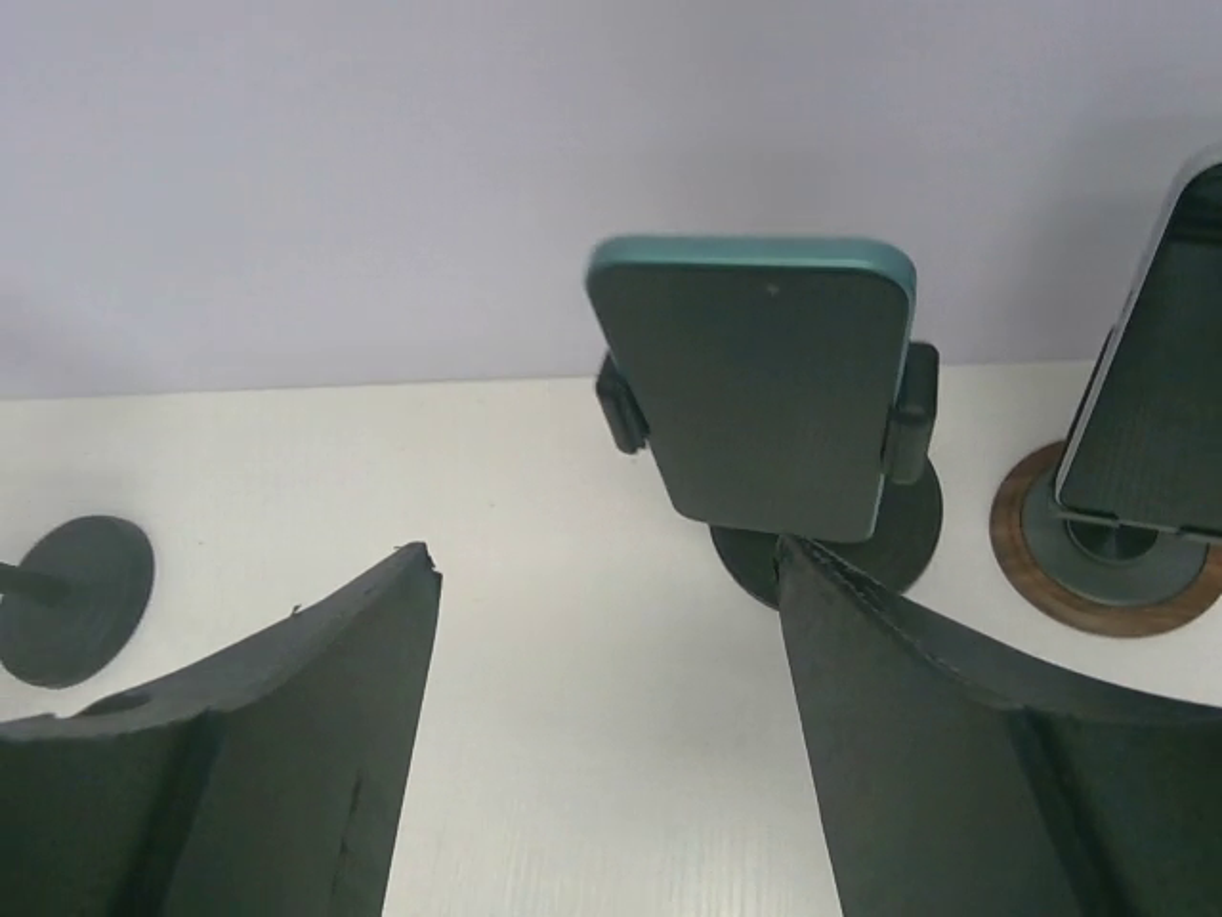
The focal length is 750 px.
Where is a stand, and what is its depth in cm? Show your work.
Pixel: (73, 602)
Opposite edges: (77, 520), (77, 682)
Size in pixels = 682 − 520 = 162 px
Actual size ≈ 10.9 cm
Distance = focal length × actual size / size in pixels = 750 × 10.9 / 162 = 50.5 cm
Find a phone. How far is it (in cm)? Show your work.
Pixel: (757, 348)
Opposite edges: (615, 363), (896, 395)
Size in pixels = √((896 − 615)² + (395 − 363)²) = 283 px
Actual size ≈ 7.0 cm
Distance = focal length × actual size / size in pixels = 750 × 7.0 / 283 = 18.6 cm
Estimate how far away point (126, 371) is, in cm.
52.0
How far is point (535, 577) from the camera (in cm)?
40.5
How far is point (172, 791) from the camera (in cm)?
6.1
